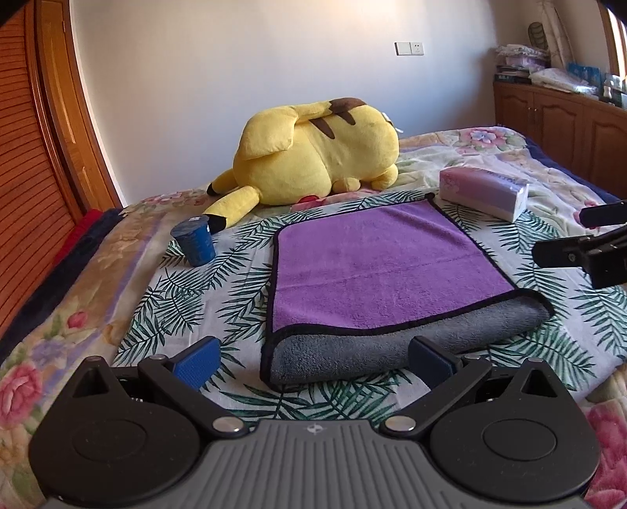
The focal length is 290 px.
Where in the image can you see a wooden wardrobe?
[35, 156]

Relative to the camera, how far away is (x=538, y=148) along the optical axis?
0.739 m

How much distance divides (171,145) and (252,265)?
1.475m

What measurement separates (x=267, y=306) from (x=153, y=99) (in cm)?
165.1

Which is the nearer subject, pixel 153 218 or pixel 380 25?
pixel 153 218

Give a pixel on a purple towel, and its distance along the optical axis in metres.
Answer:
(376,259), 0.381 metres

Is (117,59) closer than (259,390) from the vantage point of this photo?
No

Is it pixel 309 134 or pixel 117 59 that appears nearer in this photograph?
pixel 309 134

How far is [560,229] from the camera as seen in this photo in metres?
0.397

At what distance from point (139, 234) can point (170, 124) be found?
1.155 m

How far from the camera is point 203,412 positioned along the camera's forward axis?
0.064 meters

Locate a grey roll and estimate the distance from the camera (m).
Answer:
(392, 345), 0.250 m

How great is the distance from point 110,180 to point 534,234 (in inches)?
79.98

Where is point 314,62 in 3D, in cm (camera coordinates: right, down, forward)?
(-0.9, -113.7, 128.7)

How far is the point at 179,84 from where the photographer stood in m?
1.255

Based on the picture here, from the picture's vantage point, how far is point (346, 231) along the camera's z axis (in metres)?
0.455

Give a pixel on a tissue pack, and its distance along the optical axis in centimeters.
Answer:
[483,192], 42.2 centimeters

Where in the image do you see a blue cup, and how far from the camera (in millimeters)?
(196,242), 434 millimeters

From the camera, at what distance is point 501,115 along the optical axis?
1408 millimetres

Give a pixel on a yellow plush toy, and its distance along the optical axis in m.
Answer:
(313, 156), 0.599 m

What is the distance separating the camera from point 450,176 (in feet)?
1.524

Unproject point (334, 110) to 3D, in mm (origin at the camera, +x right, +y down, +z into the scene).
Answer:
(41, -367, 591)

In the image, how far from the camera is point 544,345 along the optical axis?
0.700 ft
